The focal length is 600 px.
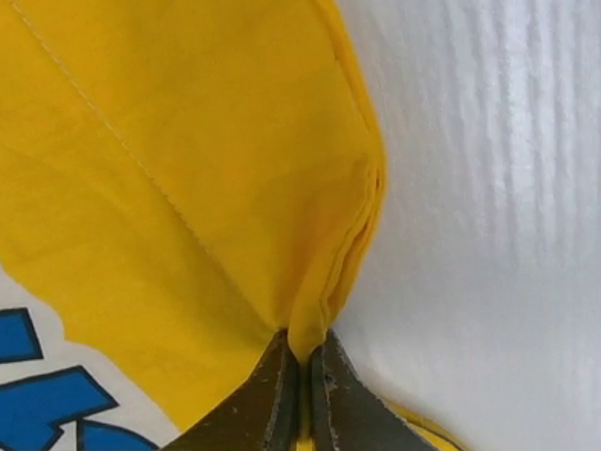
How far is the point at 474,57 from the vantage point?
11.1 centimetres

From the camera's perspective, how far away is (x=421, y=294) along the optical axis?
13.7 cm

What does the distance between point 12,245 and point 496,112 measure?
4.16 inches

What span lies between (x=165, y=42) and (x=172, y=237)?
41 millimetres

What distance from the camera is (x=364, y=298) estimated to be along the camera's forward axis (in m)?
0.139

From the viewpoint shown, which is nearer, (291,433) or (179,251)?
(291,433)

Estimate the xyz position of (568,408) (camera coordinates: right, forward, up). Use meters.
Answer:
(0.072, 0.156, -0.050)

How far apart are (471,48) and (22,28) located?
82 mm

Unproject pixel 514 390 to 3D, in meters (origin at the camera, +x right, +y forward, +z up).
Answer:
(0.056, 0.153, -0.043)

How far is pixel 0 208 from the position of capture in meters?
0.129

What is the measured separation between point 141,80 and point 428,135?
0.056 metres

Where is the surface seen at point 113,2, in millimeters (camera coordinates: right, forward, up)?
(-33, 110, 40)

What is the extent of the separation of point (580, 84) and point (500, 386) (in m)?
0.079

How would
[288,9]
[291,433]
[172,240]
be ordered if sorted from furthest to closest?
[172,240] > [288,9] > [291,433]

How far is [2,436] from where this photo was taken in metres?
0.163

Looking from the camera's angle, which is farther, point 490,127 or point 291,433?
point 490,127

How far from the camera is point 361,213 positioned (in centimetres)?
12.5

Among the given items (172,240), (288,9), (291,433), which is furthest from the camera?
(172,240)

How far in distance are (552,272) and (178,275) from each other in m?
0.085

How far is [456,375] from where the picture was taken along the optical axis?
150 millimetres

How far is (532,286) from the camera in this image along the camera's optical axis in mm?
136

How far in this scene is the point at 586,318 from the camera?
0.140 metres
